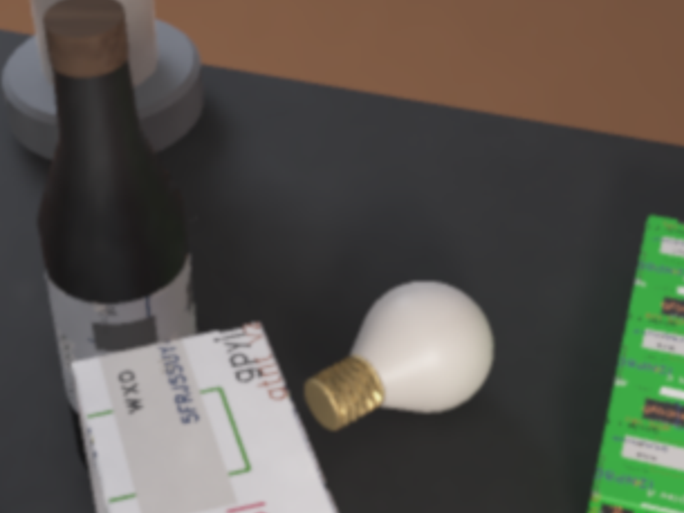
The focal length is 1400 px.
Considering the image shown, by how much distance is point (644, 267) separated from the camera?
684 millimetres

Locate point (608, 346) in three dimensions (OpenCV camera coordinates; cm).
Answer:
(12.5, 4.2, 69.9)

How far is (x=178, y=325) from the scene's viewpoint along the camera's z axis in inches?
22.74

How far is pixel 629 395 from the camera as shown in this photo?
24.55 inches

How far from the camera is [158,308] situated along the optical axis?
0.561 metres

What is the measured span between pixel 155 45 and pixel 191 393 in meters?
0.460

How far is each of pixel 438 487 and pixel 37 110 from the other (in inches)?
12.75

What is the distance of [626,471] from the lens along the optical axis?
0.592 metres

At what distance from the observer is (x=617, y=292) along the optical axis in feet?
2.386

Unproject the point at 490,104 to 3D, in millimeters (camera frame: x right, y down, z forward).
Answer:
(226, -238, 2239)

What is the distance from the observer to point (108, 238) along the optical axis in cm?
53.2

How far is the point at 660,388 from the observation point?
2.057 ft

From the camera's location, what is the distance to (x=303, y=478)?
1.215 feet

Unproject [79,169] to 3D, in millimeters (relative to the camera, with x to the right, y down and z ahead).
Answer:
(-99, -33, 522)
